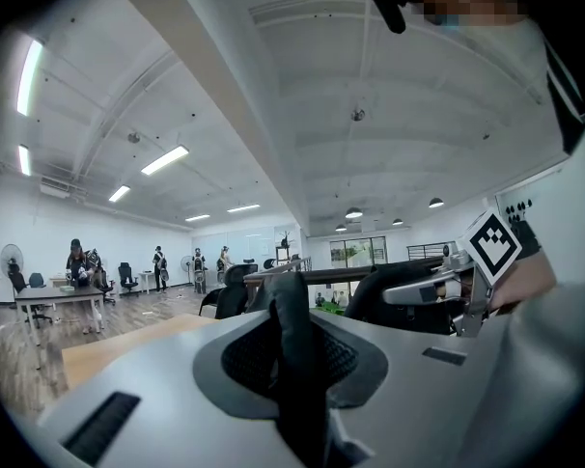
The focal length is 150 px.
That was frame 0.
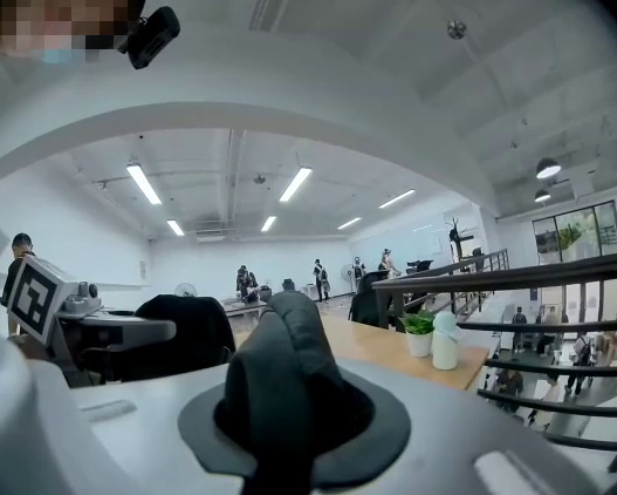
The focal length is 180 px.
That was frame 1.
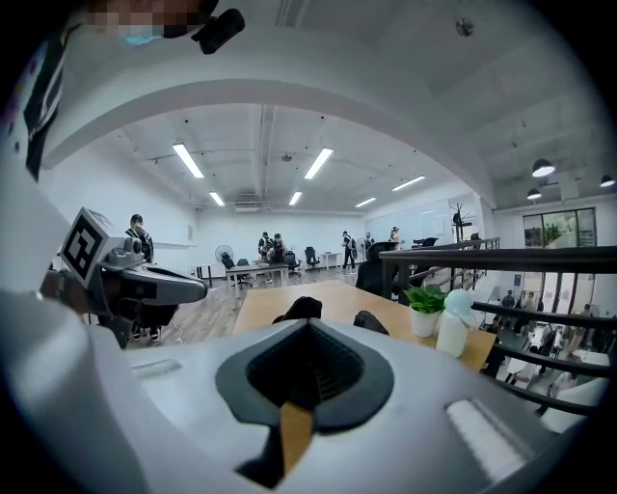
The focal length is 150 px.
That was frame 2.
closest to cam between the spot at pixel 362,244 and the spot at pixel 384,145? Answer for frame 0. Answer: Going with the spot at pixel 384,145.
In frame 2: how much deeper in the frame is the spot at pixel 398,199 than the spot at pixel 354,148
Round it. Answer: Estimated 2.0 m.
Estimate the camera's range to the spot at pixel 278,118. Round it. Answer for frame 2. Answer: 2.3 m from the camera.
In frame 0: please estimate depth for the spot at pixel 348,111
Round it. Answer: The camera is 2.3 m from the spot at pixel 348,111.
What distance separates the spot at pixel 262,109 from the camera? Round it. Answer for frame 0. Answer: I'd estimate 1.1 m.
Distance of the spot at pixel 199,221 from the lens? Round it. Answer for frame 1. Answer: Roughly 5.5 m from the viewpoint.
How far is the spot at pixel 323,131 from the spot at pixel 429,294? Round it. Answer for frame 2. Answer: Close to 3.6 m.
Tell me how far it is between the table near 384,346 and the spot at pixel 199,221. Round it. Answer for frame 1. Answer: Around 6.4 m, point to point.
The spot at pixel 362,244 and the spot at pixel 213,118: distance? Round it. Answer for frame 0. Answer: Just about 7.1 m.
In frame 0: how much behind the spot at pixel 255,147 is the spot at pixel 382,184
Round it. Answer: Just about 4.0 m.
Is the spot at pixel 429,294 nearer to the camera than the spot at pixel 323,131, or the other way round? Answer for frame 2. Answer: That's the spot at pixel 429,294.
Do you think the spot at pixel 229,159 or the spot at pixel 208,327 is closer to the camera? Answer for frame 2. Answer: The spot at pixel 208,327, by the look of it.
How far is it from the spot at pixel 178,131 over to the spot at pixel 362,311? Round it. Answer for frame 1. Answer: Best guess: 3.5 m.
